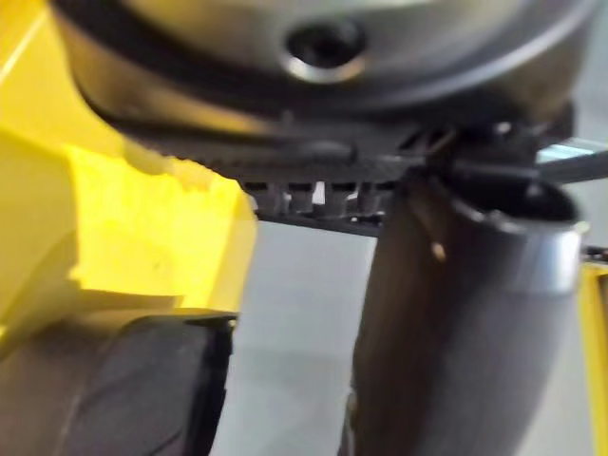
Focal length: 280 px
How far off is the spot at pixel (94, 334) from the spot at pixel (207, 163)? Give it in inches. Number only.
3.9
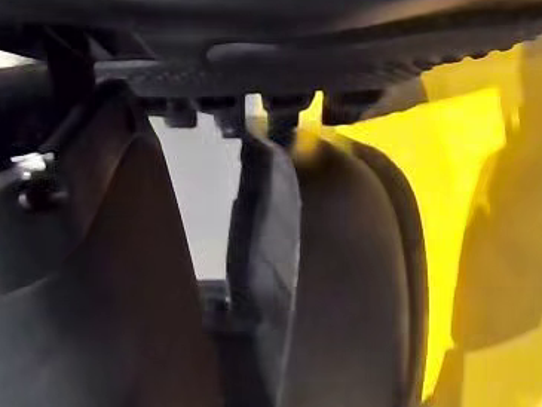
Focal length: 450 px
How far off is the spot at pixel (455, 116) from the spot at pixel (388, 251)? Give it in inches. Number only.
1.9
